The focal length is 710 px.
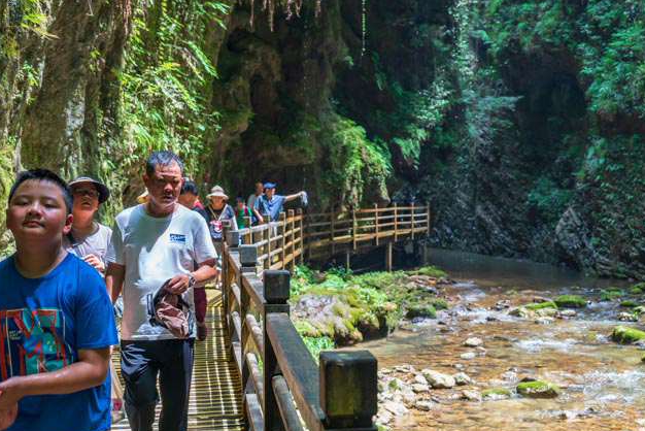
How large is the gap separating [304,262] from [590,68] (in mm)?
12133

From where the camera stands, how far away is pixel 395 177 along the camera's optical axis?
26.8 metres

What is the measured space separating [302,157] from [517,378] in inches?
415

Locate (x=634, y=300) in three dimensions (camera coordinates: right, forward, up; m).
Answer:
(8.38, 18.34, -2.27)

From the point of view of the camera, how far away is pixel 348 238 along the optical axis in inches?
905

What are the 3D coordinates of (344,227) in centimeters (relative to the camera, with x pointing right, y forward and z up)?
(75, 2331, -40)

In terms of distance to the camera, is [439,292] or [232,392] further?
[439,292]

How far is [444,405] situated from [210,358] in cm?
405

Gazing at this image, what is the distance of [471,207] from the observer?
106 feet

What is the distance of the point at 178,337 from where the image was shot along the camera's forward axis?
379 centimetres

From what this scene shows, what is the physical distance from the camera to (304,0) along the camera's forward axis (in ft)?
63.9

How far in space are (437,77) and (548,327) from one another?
14.3 metres

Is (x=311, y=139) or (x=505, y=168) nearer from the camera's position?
(x=311, y=139)

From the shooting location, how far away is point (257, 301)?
14.4 ft

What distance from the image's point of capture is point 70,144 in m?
7.85

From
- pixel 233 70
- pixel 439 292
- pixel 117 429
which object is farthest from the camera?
pixel 439 292

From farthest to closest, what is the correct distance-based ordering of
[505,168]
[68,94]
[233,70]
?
[505,168] > [233,70] > [68,94]

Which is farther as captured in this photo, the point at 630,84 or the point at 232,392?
the point at 630,84

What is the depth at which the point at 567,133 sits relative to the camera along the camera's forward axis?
28.2m

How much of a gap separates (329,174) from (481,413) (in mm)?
12917

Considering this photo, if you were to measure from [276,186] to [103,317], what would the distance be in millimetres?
19482

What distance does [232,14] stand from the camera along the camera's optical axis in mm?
16778

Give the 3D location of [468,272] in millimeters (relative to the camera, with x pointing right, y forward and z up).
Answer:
(5377, 25817, -2104)
